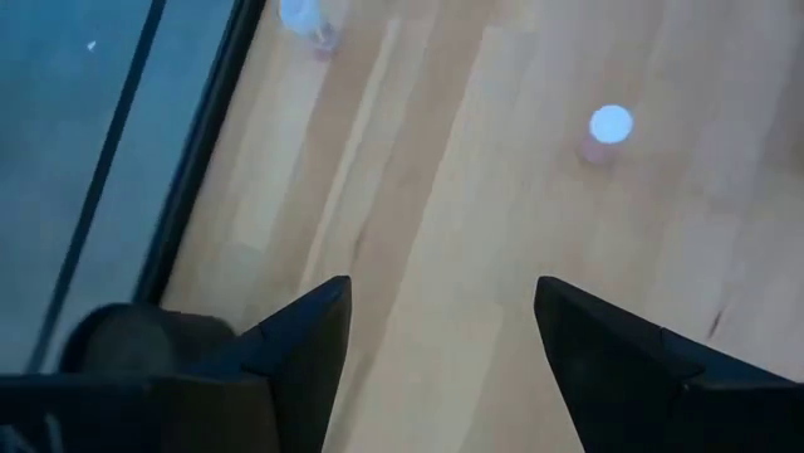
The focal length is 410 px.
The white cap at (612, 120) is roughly 3 centimetres across.
